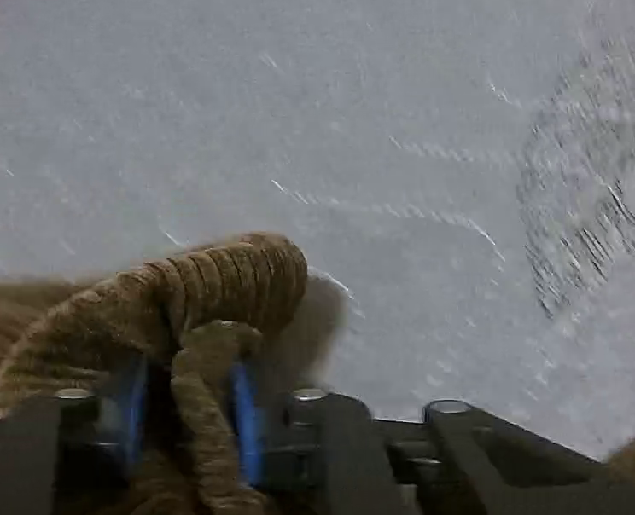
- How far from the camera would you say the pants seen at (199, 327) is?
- 151mm.
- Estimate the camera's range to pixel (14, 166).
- 333mm.
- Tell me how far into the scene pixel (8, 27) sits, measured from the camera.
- 460mm.
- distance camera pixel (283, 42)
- 321mm.
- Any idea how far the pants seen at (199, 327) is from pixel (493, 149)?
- 145mm.
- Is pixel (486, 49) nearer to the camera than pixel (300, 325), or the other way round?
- Pixel (300, 325).
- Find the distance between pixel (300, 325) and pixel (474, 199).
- 78mm.
